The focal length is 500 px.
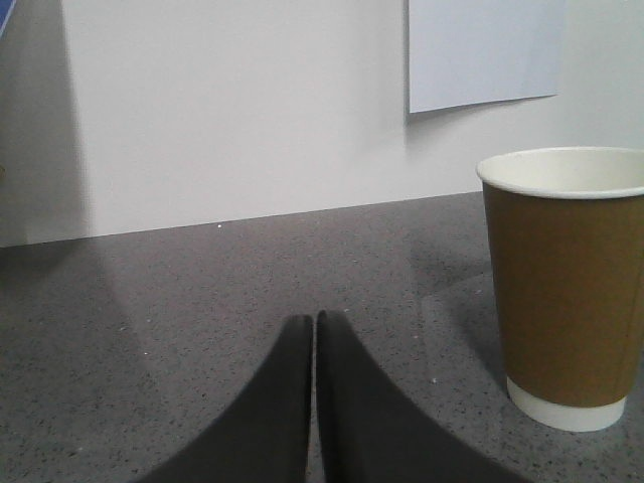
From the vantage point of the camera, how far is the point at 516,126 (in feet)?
2.058

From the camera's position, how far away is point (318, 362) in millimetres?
105

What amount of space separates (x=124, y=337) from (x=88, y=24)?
396 millimetres

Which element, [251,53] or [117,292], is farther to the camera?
[251,53]

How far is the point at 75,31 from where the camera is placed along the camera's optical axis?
58.8cm

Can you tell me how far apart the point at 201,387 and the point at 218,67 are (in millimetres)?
414

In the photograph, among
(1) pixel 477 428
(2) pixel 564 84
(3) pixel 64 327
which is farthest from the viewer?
(2) pixel 564 84

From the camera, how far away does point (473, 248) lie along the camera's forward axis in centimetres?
47.9

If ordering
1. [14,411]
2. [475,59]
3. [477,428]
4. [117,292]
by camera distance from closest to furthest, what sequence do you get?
[477,428] → [14,411] → [117,292] → [475,59]

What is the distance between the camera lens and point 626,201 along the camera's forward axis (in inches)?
7.82

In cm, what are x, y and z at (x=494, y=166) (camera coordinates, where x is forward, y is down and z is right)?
(26.2, -2.8, 9.7)

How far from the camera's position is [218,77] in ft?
1.997

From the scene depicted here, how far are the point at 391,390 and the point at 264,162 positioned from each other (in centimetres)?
57.3

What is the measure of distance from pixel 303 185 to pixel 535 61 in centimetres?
31.6

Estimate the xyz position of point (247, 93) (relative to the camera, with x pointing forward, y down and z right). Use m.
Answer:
(0.615, -0.157, -0.077)

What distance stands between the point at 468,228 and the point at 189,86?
1.209 feet

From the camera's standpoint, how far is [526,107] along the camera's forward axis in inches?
24.41

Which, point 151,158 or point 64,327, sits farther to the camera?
point 151,158

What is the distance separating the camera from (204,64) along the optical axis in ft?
1.981

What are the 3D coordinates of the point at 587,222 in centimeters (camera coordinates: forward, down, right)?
(20.6, 0.1, 11.4)

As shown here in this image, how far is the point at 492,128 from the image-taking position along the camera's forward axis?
62.7 cm

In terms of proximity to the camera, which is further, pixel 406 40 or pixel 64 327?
pixel 406 40

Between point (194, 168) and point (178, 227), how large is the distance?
0.260ft
